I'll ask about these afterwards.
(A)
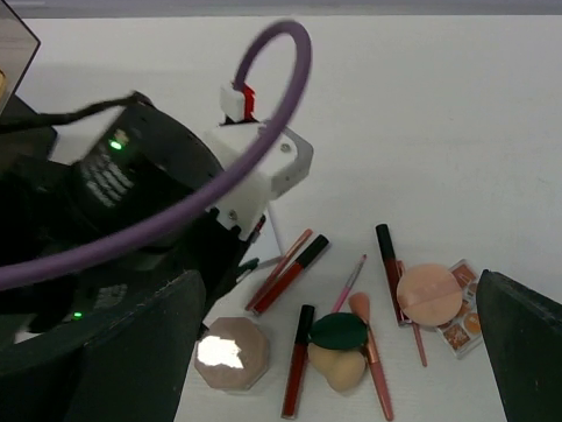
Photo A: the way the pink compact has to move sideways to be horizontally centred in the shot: left.
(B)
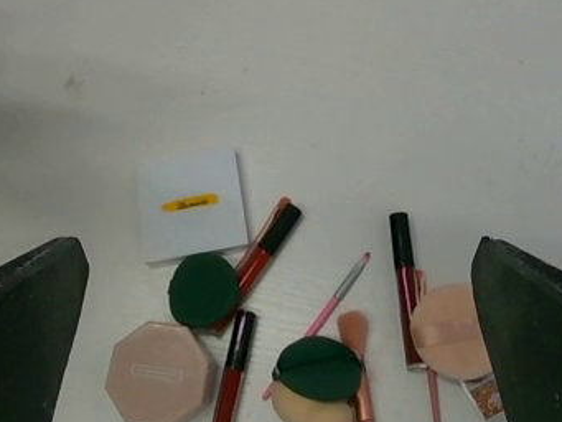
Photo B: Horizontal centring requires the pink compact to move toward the right.
